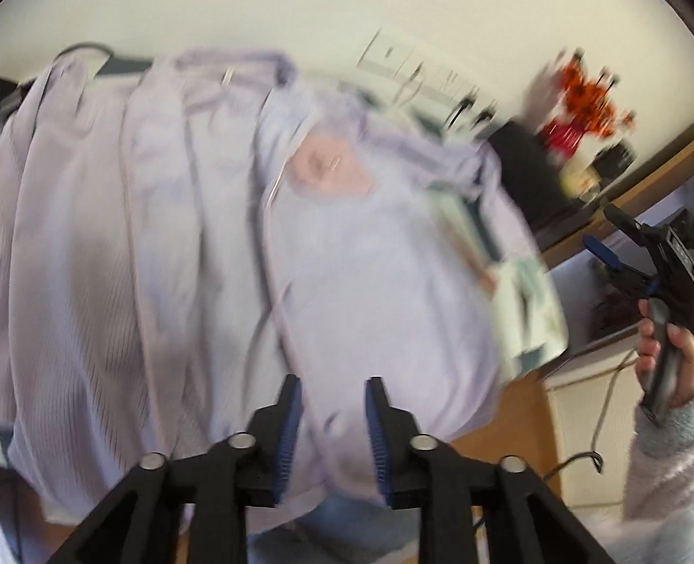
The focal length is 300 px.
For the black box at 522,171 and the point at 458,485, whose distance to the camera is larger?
the black box at 522,171
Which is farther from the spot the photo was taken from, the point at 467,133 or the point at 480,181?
the point at 467,133
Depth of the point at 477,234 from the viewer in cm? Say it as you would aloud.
forty-nine centimetres
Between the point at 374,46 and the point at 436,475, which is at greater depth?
the point at 374,46
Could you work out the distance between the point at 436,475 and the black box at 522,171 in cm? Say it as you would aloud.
eighty centimetres
